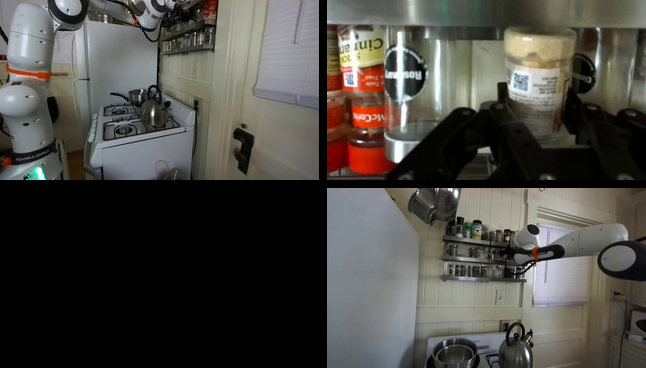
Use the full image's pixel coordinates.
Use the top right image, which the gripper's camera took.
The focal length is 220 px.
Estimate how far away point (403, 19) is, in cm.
10.3
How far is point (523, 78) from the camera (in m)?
0.125
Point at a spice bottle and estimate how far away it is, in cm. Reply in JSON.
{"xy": [540, 84], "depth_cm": 12.3}
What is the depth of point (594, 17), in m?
0.107
